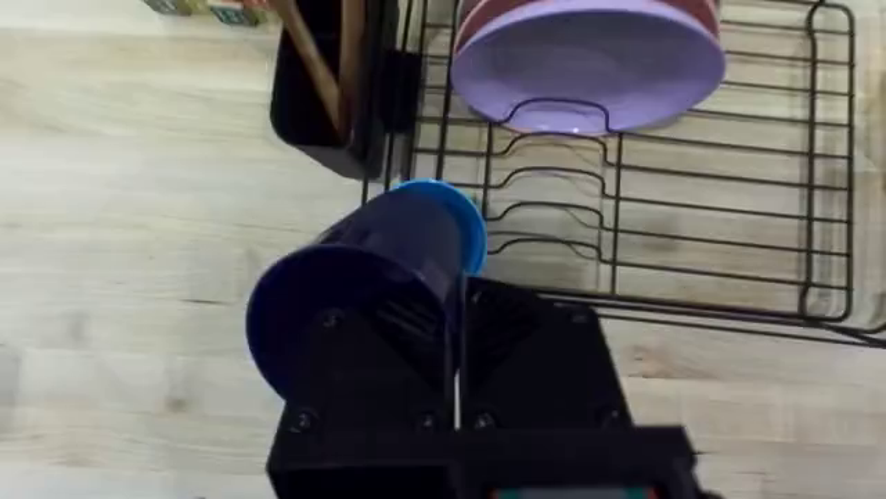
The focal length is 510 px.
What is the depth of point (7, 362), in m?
0.415
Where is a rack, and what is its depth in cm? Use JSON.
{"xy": [679, 223], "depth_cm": 43.0}
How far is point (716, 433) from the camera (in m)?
0.414
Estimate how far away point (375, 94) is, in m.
0.339
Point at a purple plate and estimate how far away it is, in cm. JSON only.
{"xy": [626, 56], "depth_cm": 34.3}
